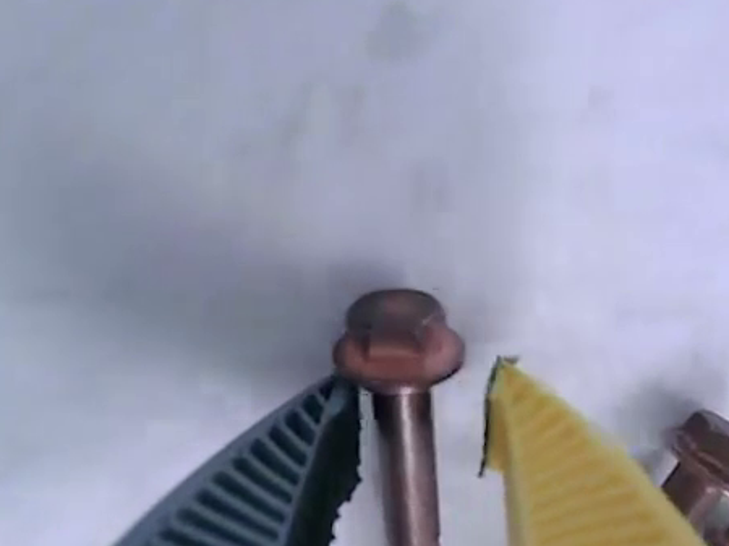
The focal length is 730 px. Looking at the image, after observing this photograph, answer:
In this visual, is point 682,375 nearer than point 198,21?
No

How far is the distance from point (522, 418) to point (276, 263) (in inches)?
1.83

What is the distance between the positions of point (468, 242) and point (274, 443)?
49 millimetres

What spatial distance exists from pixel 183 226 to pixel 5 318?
0.029 m

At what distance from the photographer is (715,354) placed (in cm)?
15.0

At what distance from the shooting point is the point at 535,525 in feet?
0.300

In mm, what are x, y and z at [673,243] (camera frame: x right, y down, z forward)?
(60, -6, 140)

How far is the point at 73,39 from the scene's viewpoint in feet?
0.348

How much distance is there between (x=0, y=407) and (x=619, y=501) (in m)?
0.092

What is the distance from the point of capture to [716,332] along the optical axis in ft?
0.487

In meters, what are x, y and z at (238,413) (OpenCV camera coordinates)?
(-0.021, 0.024, 0.127)

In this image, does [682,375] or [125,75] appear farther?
[682,375]

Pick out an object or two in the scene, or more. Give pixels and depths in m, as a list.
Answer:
- copper bolt (407, 491): 0.117 m
- table (133, 70): 0.109 m

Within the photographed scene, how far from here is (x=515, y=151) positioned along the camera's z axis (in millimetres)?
127

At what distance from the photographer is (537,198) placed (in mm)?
130

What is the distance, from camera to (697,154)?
0.137 meters

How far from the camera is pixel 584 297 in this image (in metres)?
0.138
